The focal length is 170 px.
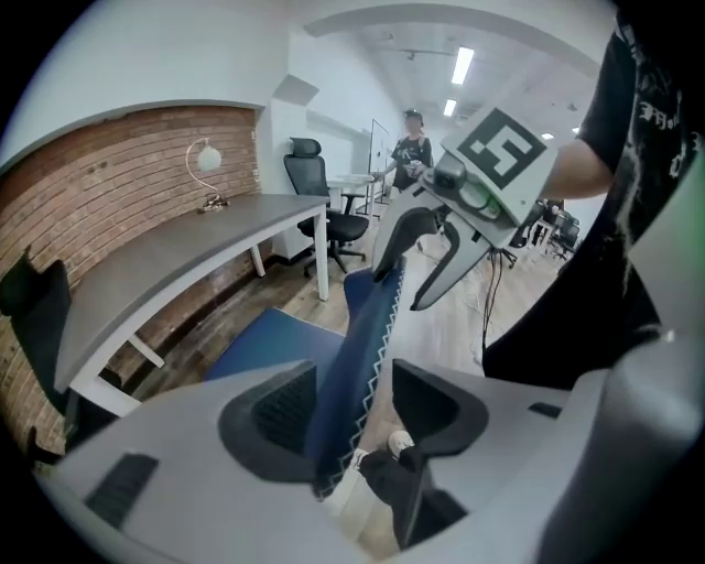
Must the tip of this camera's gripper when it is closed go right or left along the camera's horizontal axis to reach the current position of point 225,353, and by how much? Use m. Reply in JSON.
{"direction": "left", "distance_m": 0.443}

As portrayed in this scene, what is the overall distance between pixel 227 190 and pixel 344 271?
3.664 feet

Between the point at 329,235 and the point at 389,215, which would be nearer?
the point at 389,215

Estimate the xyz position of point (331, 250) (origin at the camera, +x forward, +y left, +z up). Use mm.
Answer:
(1526, 204, 277)

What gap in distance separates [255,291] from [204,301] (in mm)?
402

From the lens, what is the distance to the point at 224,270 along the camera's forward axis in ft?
3.56

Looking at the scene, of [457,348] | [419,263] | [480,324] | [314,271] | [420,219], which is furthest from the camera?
[419,263]

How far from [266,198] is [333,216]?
28.40 inches

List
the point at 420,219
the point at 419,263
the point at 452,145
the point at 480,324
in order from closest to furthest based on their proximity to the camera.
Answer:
the point at 452,145 → the point at 420,219 → the point at 480,324 → the point at 419,263

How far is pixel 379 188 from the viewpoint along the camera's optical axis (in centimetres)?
363.0

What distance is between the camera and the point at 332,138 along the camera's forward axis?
1724 mm

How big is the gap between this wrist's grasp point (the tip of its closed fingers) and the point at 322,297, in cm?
114.0

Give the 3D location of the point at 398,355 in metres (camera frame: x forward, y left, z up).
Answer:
(0.901, -0.263, -0.438)

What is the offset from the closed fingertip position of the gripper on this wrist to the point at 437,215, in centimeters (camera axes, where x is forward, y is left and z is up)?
(4.4, -7.9, 12.0)

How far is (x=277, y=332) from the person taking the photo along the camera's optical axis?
0.55 meters

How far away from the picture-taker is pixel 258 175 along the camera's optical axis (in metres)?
1.09

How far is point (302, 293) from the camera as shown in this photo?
1277 millimetres

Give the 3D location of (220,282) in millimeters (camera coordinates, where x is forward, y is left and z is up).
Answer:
(1075, 1007, -18)

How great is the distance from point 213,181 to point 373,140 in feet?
7.81

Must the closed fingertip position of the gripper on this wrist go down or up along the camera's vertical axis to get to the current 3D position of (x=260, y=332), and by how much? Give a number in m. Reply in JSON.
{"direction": "down", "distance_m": 0.134}

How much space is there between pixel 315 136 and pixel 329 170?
494 millimetres

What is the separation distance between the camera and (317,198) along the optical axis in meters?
0.79

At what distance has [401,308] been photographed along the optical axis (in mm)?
1189

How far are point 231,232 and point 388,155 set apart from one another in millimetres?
3673

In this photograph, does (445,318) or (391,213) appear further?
(445,318)

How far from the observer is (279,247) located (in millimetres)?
1470

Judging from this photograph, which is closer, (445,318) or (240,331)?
(240,331)
